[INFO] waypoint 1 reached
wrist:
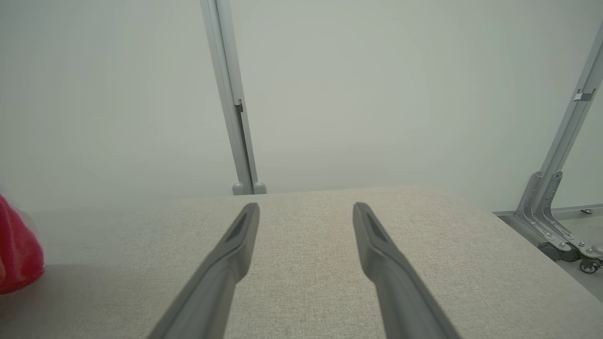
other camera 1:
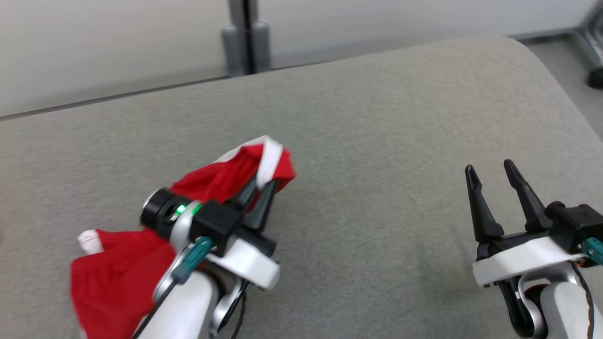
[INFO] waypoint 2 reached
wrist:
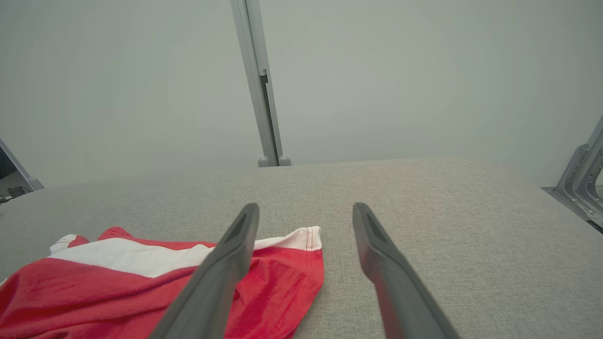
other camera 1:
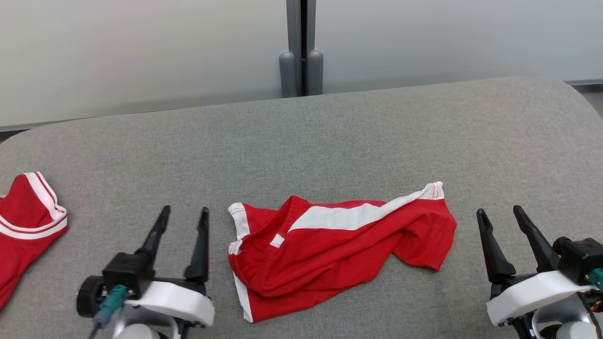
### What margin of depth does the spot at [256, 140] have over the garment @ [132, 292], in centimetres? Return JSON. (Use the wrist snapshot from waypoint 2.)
{"estimate_cm": 58.0}

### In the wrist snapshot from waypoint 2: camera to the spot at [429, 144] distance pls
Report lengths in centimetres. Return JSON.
{"estimate_cm": 73.7}

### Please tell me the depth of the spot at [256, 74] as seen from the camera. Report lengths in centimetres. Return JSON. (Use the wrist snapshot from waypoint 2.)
{"estimate_cm": 66.3}

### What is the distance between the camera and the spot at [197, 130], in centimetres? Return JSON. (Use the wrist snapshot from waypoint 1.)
{"estimate_cm": 71.3}

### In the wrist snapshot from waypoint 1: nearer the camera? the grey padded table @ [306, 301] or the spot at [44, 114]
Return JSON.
{"estimate": "grey padded table @ [306, 301]"}

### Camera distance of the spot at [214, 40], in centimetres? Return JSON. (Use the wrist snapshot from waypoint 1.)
{"estimate_cm": 60.0}

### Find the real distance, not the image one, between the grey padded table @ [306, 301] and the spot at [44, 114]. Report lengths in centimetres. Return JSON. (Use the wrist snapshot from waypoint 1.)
{"estimate_cm": 97.0}

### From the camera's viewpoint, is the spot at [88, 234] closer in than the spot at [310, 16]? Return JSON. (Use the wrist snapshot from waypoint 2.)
{"estimate": true}

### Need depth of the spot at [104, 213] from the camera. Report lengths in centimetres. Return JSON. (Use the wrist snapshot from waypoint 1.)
{"estimate_cm": 42.9}

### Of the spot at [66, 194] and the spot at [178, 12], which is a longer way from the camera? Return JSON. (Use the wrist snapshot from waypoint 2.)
{"estimate": "spot at [178, 12]"}

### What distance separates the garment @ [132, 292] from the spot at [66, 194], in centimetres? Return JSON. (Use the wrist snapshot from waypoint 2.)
{"estimate_cm": 43.1}

